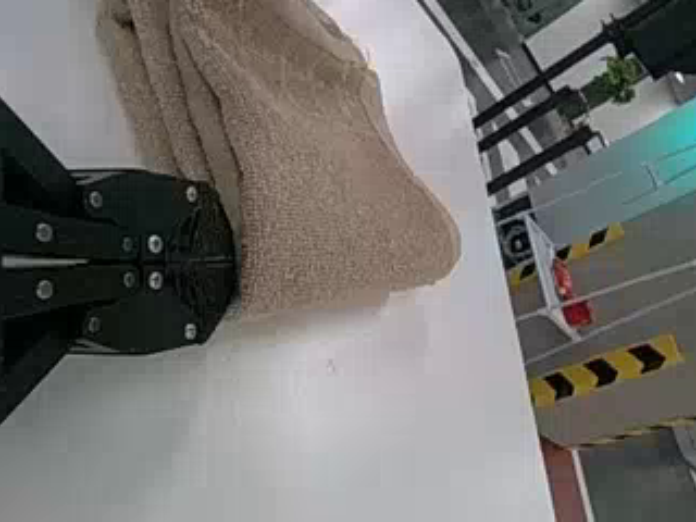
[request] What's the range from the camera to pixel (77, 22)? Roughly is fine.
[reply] 0.2 m.
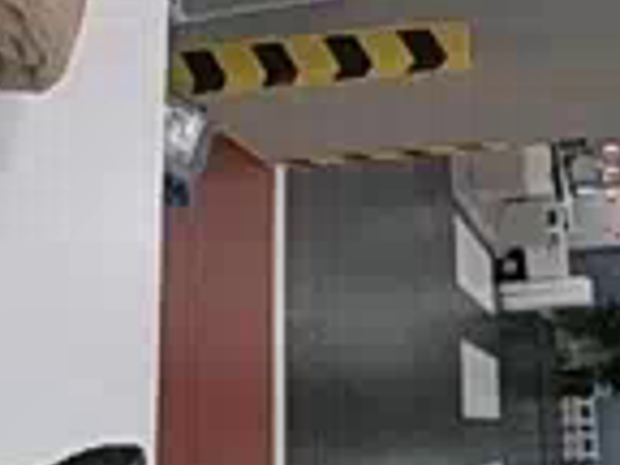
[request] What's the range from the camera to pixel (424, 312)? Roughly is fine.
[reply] 5.6 m.
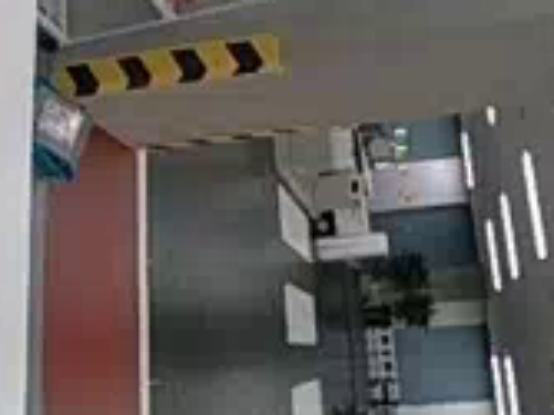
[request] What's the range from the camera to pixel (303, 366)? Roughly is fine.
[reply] 7.3 m.
